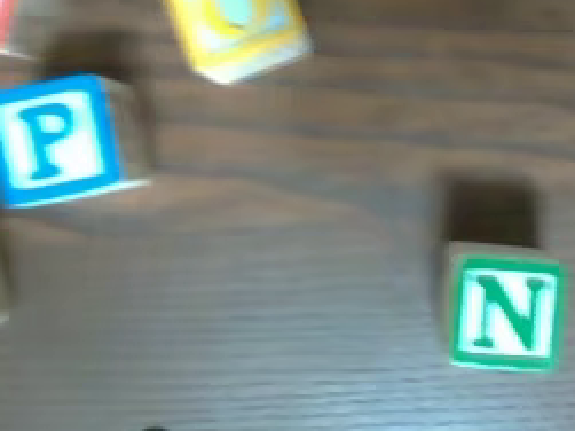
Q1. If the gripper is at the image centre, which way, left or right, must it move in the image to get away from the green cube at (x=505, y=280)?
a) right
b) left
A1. b

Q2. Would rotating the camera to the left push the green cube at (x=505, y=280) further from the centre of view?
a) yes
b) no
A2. a

